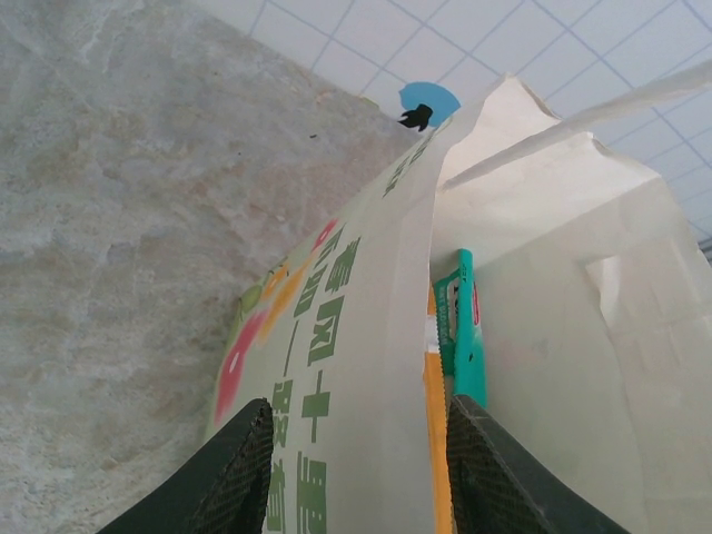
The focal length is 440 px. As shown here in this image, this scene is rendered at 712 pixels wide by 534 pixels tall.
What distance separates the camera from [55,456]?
250mm

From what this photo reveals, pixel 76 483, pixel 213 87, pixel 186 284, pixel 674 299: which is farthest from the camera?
pixel 213 87

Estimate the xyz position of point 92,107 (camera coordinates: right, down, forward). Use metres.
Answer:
(-0.207, -0.128, 0.341)

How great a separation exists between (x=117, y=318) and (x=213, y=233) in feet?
0.330

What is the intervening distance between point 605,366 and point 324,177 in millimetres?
321

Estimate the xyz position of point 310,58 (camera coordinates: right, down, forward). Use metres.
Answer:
(-0.052, -0.251, 0.517)

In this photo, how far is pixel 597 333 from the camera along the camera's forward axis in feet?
0.703

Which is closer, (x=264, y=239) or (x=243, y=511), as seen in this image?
(x=243, y=511)

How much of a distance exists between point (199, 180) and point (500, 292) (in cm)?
26.0

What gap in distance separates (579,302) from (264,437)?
0.631ft

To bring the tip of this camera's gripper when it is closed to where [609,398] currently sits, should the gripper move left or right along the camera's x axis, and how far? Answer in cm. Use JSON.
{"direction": "right", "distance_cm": 11.8}

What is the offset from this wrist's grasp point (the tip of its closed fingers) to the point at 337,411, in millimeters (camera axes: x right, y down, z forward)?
(-5, 0, 6)

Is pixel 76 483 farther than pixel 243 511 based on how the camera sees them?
Yes

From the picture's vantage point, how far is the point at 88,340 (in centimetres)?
28.1

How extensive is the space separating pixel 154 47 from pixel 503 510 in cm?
45.7

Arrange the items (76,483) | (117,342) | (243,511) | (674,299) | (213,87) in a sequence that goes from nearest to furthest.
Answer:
1. (243,511)
2. (674,299)
3. (76,483)
4. (117,342)
5. (213,87)

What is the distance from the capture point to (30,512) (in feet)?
0.774

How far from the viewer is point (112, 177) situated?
0.330 m

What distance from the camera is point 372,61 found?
51.7 cm

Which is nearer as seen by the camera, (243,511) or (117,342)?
(243,511)

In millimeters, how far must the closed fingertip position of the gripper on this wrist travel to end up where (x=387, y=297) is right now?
27

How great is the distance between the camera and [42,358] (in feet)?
0.866

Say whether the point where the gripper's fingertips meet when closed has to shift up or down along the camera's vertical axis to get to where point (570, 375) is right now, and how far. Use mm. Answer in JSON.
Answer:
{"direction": "down", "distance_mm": 21}

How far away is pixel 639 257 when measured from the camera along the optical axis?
0.204m

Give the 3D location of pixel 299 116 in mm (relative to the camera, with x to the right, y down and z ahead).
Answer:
(-59, -164, 466)

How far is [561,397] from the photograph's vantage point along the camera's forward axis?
0.716 ft

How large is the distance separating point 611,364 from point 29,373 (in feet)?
1.055
